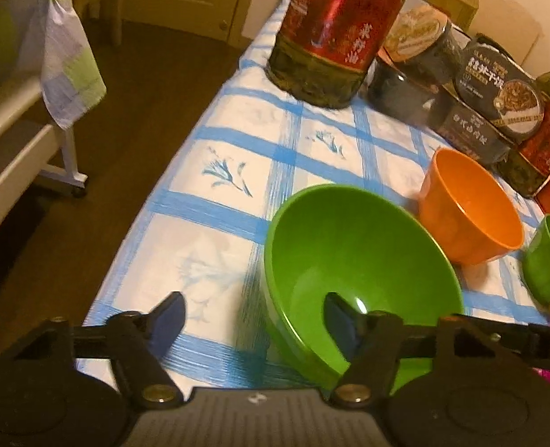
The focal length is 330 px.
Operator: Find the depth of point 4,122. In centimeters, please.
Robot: 42.5 cm.
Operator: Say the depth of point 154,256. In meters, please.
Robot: 0.232 m.
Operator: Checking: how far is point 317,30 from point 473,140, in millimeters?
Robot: 363 mm.
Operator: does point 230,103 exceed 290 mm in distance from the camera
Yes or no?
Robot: Yes.
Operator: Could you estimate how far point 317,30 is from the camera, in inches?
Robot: 15.4 in.
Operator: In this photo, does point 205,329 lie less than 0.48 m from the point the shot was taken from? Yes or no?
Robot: Yes.
